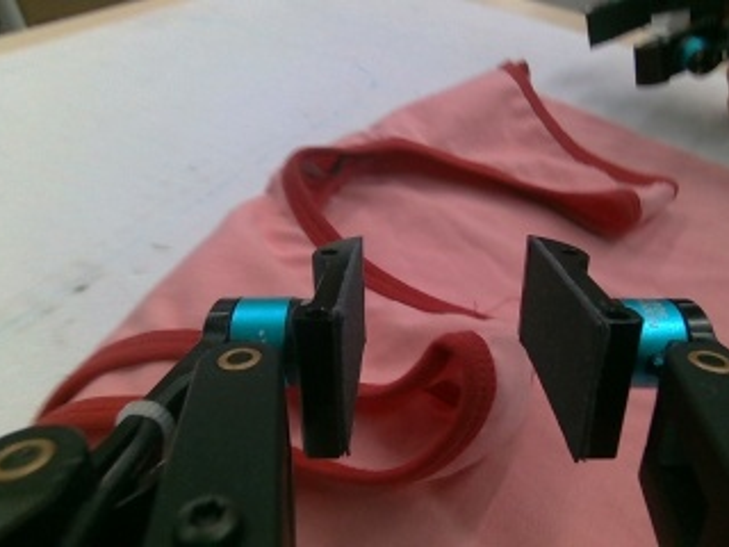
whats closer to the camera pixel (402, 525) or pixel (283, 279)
Pixel (402, 525)
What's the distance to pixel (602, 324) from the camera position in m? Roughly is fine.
0.07 metres
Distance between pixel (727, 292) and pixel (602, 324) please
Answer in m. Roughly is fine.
0.17 metres
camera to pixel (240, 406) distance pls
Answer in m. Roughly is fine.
0.06 metres
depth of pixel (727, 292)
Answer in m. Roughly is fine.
0.20 metres
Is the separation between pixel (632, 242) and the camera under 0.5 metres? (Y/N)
Y
